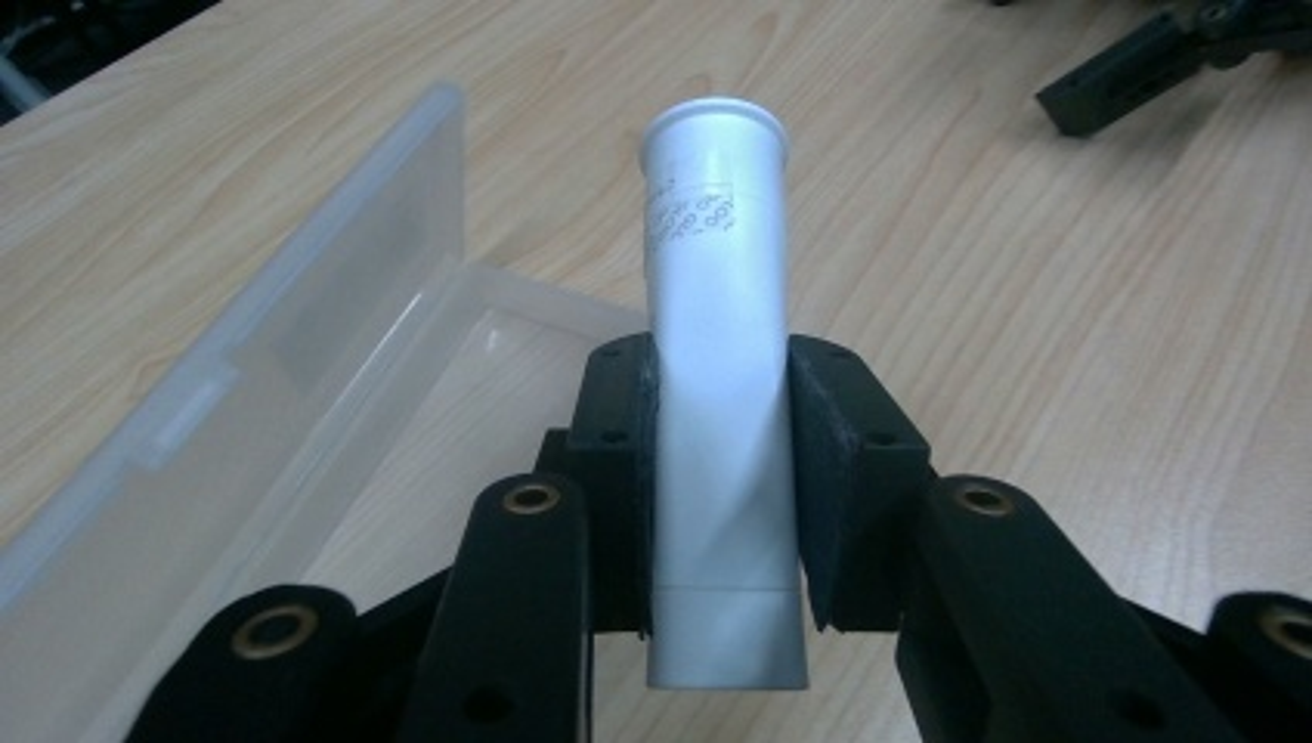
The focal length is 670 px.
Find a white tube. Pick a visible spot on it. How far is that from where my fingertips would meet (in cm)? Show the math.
Where the fingertips would meet: pixel (717, 410), depth ≈ 11.2 cm
White tube: pixel (716, 357), depth ≈ 9.5 cm
Ahead = object depth − fingertip depth = 9.5 − 11.2 = -1.7 cm
Right of the fingertips ≈ -0.2 cm
Down from the fingertips ≈ -0.8 cm
Total distance = √(ahead² + right² + down²) = √((-1.7)² + (-0.2)² + (-0.8)²) = 1.9 cm
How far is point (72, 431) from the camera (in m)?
0.211
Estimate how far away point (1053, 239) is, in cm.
20.9
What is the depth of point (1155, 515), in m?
0.163
